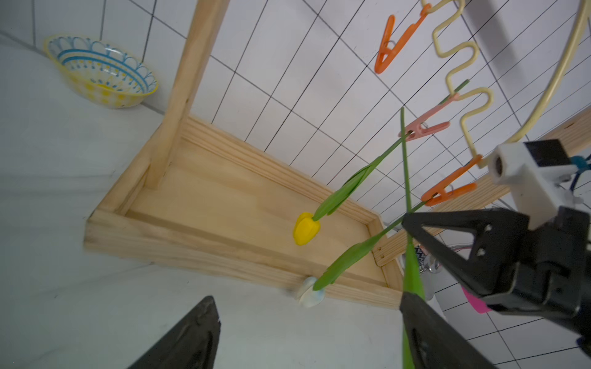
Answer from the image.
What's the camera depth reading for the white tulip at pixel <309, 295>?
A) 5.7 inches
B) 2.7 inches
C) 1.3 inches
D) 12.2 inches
D
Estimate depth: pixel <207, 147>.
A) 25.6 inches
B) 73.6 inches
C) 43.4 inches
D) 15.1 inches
D
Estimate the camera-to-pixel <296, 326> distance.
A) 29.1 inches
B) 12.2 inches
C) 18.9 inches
B
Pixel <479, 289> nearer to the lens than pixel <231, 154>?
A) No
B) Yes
B
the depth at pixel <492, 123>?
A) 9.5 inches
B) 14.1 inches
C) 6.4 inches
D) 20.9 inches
D
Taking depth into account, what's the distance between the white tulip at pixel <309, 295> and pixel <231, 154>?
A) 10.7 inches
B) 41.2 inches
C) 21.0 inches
A
